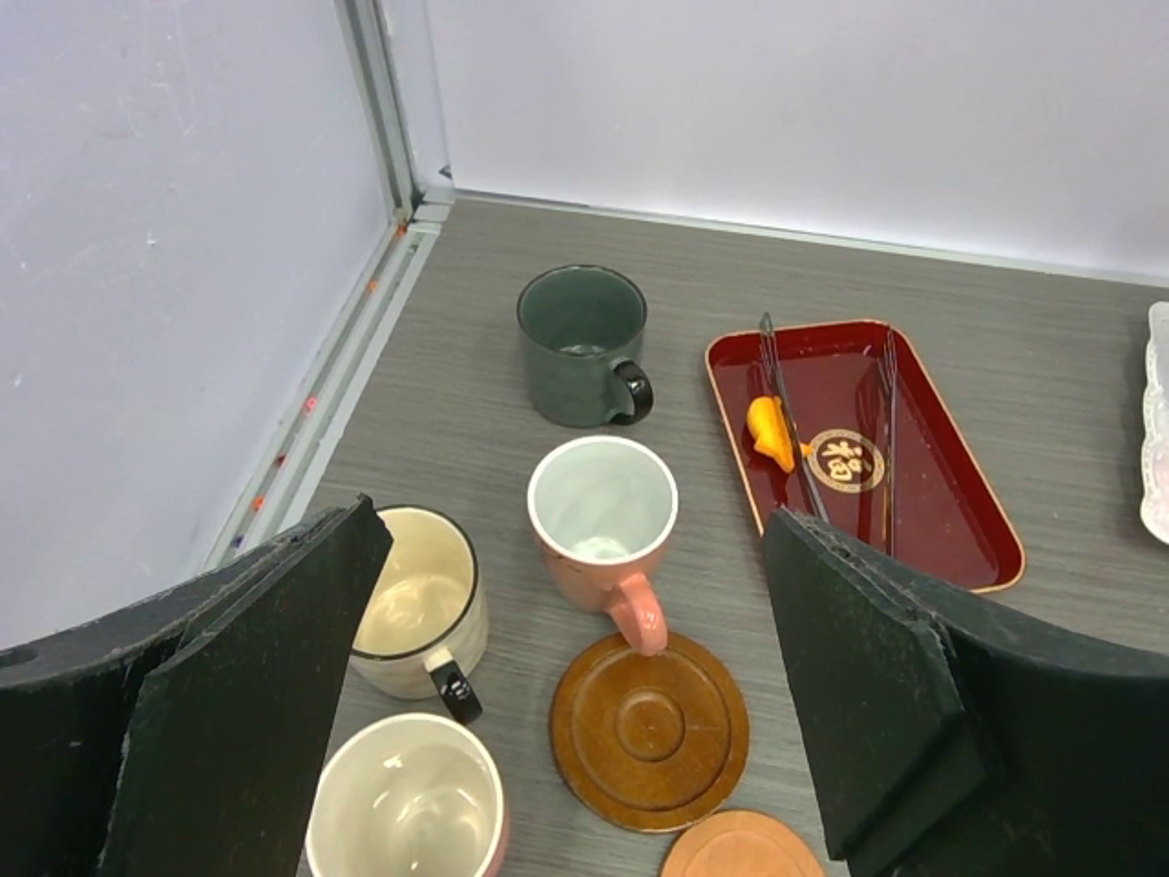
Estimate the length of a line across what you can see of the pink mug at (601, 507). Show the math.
Physical size ≈ 10.4 cm
Edges: (594, 610), (607, 435)
Apparent size = √((607 − 594)² + (610 − 435)²) = 175 px
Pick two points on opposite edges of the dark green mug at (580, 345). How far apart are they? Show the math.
Physical size ≈ 8.0 cm
Edges: (523, 349), (641, 342)
Apparent size = √((641 − 523)² + (349 − 342)²) = 118 px
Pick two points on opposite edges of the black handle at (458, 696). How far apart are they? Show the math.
Physical size ≈ 3.3 cm
Edges: (441, 664), (471, 720)
Apparent size = √((471 − 441)² + (720 − 664)²) = 64 px
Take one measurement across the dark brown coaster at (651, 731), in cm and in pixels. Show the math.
Physical size ≈ 10.8 cm
Edges: (552, 731), (747, 731)
Apparent size = 747 − 552 = 195 px
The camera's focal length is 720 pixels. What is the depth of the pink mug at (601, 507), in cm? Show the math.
Depth = focal length × physical size ÷ apparent size = 720 × 10.4 ÷ 175 = 42.8 cm
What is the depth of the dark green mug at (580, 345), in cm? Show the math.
Depth = focal length × physical size ÷ apparent size = 720 × 8.0 ÷ 118 = 48.8 cm
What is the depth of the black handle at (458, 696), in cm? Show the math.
Depth = focal length × physical size ÷ apparent size = 720 × 3.3 ÷ 64 = 37.1 cm
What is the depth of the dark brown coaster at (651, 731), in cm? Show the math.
Depth = focal length × physical size ÷ apparent size = 720 × 10.8 ÷ 195 = 39.9 cm
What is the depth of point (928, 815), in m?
0.084
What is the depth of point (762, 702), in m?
0.423
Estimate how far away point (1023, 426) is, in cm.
54.1
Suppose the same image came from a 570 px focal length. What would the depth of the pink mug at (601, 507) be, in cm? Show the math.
Depth = focal length × physical size ÷ apparent size = 570 × 10.4 ÷ 175 = 33.9 cm
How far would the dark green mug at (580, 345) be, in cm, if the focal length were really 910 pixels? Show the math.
Depth = focal length × physical size ÷ apparent size = 910 × 8.0 ÷ 118 = 61.7 cm
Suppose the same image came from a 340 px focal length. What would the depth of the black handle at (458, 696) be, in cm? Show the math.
Depth = focal length × physical size ÷ apparent size = 340 × 3.3 ÷ 64 = 17.5 cm
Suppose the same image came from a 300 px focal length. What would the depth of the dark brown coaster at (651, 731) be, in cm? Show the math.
Depth = focal length × physical size ÷ apparent size = 300 × 10.8 ÷ 195 = 16.6 cm
